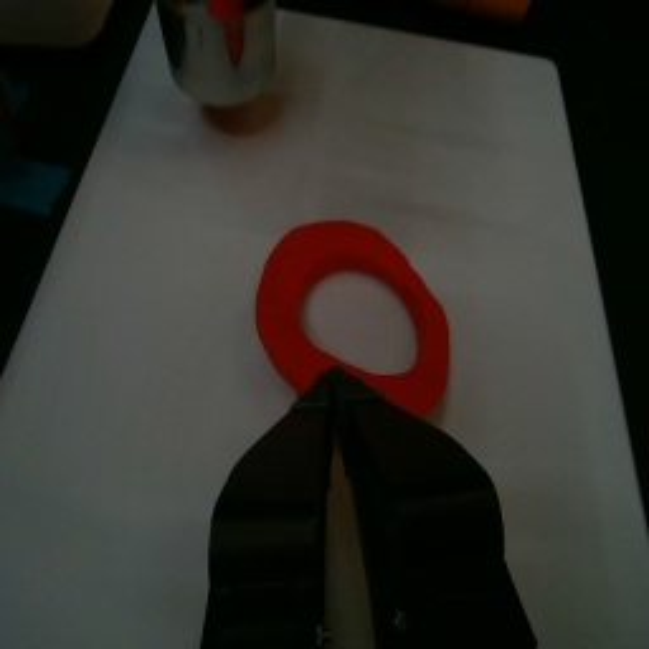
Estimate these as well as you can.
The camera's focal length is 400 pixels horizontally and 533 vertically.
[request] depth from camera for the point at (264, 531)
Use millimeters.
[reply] Roughly 70 millimeters.
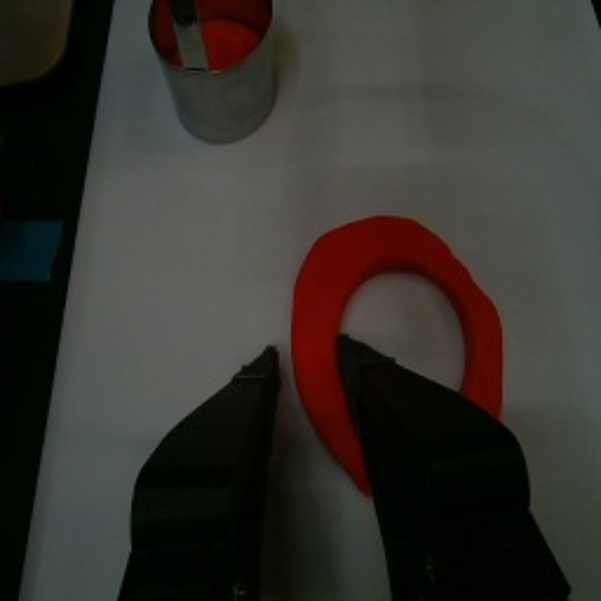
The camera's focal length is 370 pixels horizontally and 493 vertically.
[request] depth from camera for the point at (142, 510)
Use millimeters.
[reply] Roughly 69 millimeters.
